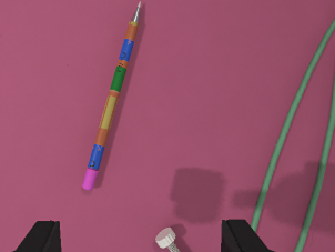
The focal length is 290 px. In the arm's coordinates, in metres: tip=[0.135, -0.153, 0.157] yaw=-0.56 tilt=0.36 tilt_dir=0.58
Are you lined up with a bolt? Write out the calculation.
Bolt: pixel (166, 240)
Where the gripper would land: (121, 200)
Error right in the picture ≈ 0.026 m
Error up in the picture ≈ -0.021 m
Picture right, in the arm's axes = (cos(yaw), sin(yaw)) = (cos(-0.56), sin(-0.56)) = (0.847, -0.531)
Picture up, in the arm's axes = (-sin(yaw), cos(yaw)) = (0.531, 0.847)
Move = error right * picture right + error up * picture up = 0.026 * (0.847, -0.531) + (-0.021) * (0.531, 0.847) = (0.011, -0.032) m
Goal = tip + move = (0.135, -0.153) + (0.011, -0.032) = (0.146, -0.185) m
Length of the move = sqrt(0.011^2 + (-0.032)^2) = 0.034 m
Lined up (within 0.02 m)? 0.034 >= 0.02, so no
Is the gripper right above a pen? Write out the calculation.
Pen: pixel (111, 102)
Where the gripper would land: (121, 200)
Error right in the picture ≈ -0.006 m
Error up in the picture ≈ 0.061 m
Picture right, in the arm's axes = (cos(yaw), sin(yaw)) = (cos(-0.56), sin(-0.56)) = (0.847, -0.531)
Picture up, in the arm's axes = (-sin(yaw), cos(yaw)) = (0.531, 0.847)
Move = error right * picture right + error up * picture up = -0.006 * (0.847, -0.531) + 0.061 * (0.531, 0.847) = (0.027, 0.055) m
Goal = tip + move = (0.135, -0.153) + (0.027, 0.055) = (0.162, -0.098) m
Length of the move = sqrt(0.027^2 + 0.055^2) = 0.061 m
Lined up (within 0.02 m)? 0.061 >= 0.02, so no
